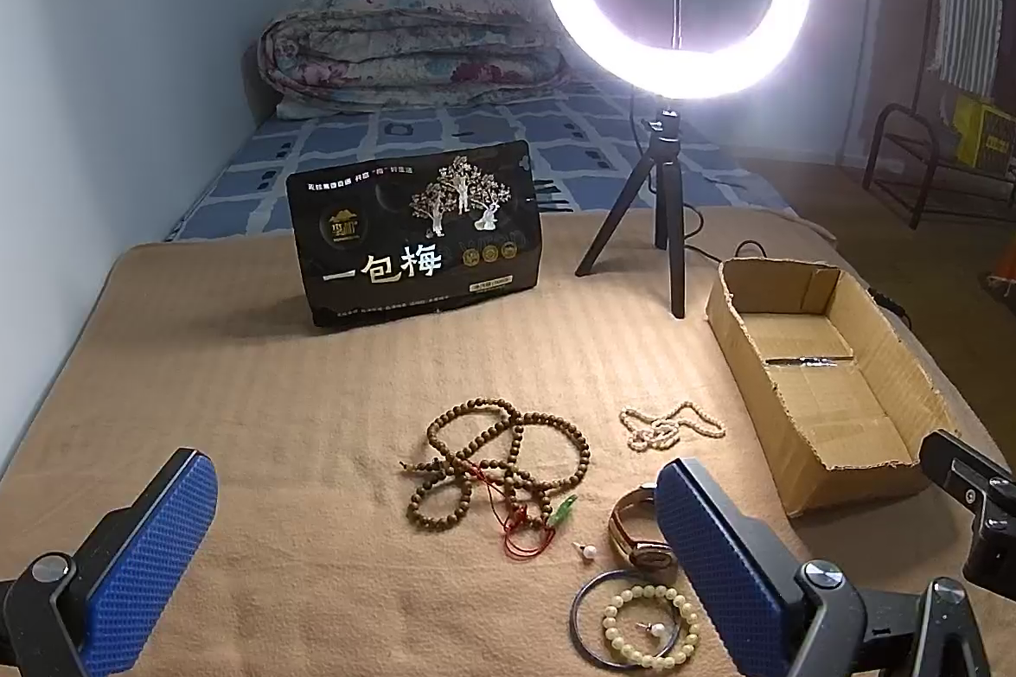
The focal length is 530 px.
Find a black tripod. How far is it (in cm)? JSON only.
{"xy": [661, 156], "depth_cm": 47.2}
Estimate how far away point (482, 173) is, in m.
0.493
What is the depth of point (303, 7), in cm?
101.2
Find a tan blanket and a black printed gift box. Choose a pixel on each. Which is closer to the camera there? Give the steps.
Tan blanket: at (340, 667), depth ≈ 25.5 cm
Black printed gift box: at (417, 234), depth ≈ 49.4 cm
Compare the depths: 25.5 < 49.4
Closer: tan blanket
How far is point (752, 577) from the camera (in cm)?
6.5
